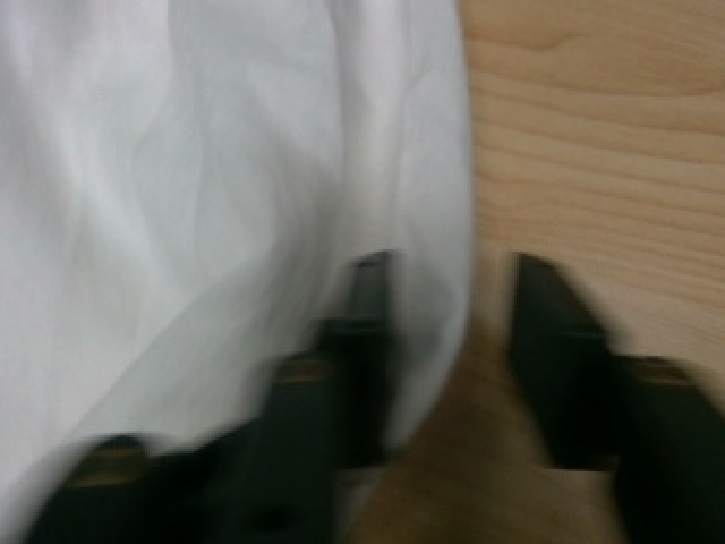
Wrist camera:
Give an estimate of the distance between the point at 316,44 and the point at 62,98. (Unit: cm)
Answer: Between the point at 316,44 and the point at 62,98, the distance is 8.0 cm.
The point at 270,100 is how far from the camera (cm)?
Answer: The depth of the point at 270,100 is 15.1 cm.
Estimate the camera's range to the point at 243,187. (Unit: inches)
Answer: Relative to the camera, the point at 243,187 sits at a depth of 5.4 in.
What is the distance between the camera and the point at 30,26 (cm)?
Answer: The camera is separated from the point at 30,26 by 17.2 cm.
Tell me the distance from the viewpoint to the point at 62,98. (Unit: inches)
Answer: The point at 62,98 has a depth from the camera of 6.3 in.
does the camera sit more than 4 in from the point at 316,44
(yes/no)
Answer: Yes
